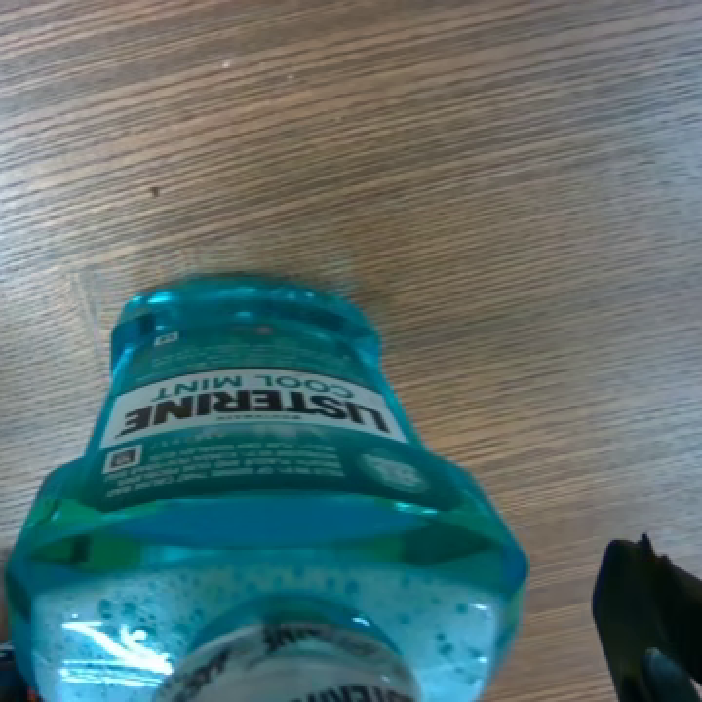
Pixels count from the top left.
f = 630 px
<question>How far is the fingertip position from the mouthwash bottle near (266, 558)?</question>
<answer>0.6 in</answer>
